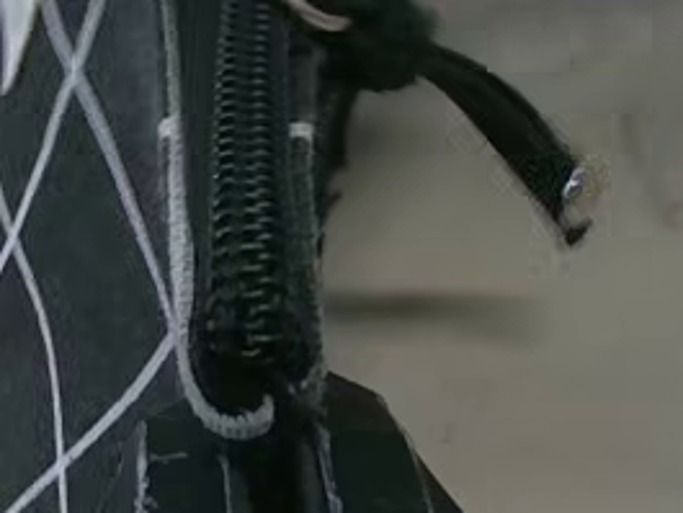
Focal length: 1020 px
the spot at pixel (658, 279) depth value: 16.8 centimeters.
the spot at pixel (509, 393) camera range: 16.1 centimeters.
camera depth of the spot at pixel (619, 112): 19.2 centimeters.
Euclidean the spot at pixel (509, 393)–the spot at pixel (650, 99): 6.4 centimeters.
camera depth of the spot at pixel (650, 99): 19.2 centimeters.
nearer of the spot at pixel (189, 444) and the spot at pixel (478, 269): The spot at pixel (189, 444).
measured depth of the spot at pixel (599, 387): 15.8 centimeters.
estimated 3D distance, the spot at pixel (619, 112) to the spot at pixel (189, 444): 13.7 centimeters.
